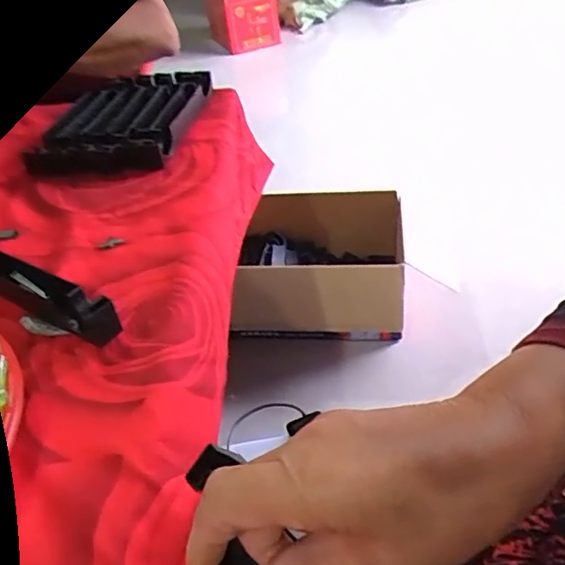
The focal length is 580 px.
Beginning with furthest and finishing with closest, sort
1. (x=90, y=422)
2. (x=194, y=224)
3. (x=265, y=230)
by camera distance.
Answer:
(x=265, y=230), (x=194, y=224), (x=90, y=422)

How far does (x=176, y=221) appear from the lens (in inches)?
20.68

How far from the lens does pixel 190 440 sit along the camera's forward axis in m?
0.39

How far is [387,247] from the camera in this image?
4.046ft

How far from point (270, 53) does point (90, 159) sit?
1849 millimetres

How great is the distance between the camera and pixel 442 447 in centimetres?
22.1

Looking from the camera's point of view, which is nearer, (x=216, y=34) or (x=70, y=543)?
(x=70, y=543)

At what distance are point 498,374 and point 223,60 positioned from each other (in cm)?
201.8

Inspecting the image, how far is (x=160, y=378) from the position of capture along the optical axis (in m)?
0.39

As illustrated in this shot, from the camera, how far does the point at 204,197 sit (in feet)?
1.80

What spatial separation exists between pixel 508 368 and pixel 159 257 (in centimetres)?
31.3

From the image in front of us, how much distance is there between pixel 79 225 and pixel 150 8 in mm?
333

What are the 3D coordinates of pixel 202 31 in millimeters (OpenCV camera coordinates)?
(-295, -928, 2130)

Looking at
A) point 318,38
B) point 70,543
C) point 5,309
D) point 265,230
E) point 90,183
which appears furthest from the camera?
point 318,38

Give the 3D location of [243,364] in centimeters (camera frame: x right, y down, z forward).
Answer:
(-7.4, 15.7, 109.7)

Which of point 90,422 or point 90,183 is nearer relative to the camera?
point 90,422

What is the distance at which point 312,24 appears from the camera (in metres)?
2.51

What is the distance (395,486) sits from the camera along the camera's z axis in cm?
21.0

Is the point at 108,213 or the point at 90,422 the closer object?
the point at 90,422

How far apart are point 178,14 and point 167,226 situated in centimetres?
209.0

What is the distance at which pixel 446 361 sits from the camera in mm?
1060

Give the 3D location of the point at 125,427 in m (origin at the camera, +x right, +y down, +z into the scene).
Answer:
(-0.100, 0.091, 0.365)

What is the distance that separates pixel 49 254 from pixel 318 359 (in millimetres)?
715
